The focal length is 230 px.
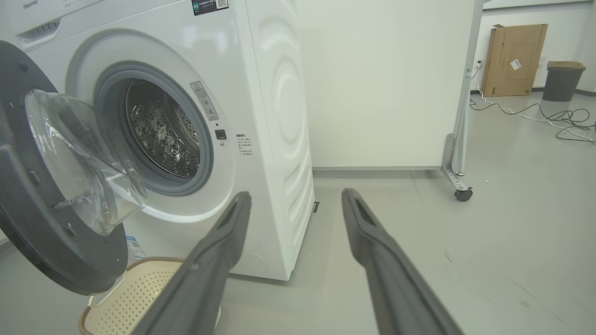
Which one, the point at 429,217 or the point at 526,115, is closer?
the point at 429,217

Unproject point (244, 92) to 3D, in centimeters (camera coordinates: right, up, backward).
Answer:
(-9.7, 14.0, -42.5)

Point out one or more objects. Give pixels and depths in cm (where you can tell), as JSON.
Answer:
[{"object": "grey bin", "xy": [563, 81]}, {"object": "machine", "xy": [275, 117], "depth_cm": 53.7}, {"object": "cardboard box", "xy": [510, 61], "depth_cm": 232.4}]

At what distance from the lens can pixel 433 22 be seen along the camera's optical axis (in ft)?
2.71

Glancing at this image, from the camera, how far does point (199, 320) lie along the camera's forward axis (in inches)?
2.42

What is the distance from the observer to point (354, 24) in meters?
0.88

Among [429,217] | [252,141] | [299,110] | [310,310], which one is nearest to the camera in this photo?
[252,141]

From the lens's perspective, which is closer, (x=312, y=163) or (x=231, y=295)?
(x=231, y=295)

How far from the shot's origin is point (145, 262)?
2.097 feet

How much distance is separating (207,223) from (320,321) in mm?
383

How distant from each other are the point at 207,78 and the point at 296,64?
317mm

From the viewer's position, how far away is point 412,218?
867 millimetres

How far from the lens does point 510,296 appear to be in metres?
0.56

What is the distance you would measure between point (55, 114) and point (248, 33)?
0.33 metres

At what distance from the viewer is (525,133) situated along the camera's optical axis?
4.707 ft

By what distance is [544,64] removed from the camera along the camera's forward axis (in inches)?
90.08

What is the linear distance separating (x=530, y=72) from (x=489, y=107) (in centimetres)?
93.0

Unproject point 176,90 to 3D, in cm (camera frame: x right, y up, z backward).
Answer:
(-25.0, 16.3, -47.3)
